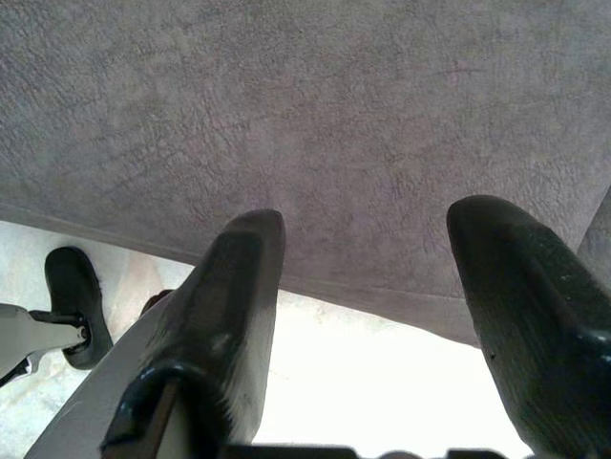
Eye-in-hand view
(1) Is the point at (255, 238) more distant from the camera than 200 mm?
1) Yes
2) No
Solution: 2
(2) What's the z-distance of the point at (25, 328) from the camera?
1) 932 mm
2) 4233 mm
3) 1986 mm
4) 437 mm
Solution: 4
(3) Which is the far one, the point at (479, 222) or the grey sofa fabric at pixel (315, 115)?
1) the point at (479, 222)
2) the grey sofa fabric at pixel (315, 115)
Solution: 2
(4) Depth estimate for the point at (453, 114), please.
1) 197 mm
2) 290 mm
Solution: 1
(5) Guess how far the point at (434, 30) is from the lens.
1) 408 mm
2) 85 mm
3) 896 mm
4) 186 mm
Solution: 4
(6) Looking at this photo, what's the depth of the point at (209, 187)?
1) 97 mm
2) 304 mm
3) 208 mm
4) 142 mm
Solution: 3
